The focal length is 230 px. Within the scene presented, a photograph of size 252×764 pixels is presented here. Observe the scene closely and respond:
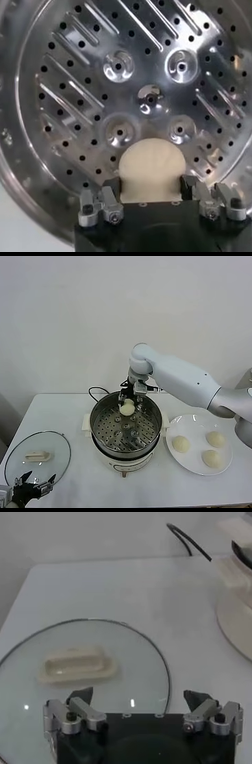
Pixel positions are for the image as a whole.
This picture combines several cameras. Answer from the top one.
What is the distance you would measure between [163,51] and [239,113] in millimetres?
122

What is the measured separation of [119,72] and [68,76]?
2.17 inches

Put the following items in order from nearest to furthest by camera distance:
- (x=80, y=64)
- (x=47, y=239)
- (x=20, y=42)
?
(x=20, y=42) → (x=80, y=64) → (x=47, y=239)

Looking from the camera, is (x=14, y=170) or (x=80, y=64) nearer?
(x=14, y=170)

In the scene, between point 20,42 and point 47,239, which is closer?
point 20,42

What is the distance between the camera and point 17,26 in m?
0.197

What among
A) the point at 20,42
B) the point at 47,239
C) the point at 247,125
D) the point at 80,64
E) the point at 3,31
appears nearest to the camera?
the point at 3,31

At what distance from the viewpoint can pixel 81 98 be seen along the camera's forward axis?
252mm

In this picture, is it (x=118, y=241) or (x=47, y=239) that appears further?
(x=47, y=239)

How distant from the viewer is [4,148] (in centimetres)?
19.0

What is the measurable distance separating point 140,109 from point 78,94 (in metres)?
0.072

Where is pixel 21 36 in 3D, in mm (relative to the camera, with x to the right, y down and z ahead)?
(-94, -81, 211)

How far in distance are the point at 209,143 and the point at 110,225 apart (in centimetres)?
18.4

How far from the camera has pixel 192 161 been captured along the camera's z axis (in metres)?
0.280

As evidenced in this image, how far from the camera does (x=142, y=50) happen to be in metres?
0.249

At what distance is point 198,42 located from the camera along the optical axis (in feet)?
0.830

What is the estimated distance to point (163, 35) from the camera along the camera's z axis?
24.8 cm

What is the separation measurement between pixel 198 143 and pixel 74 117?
0.152 m

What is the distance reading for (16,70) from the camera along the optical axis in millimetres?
217

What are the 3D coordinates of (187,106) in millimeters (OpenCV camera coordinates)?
(74, -23, 267)

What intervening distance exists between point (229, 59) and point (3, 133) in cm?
24.8

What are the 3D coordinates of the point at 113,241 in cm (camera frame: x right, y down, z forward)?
(-0.7, 6.5, 12.7)

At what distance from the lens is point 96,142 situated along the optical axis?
26.8 cm
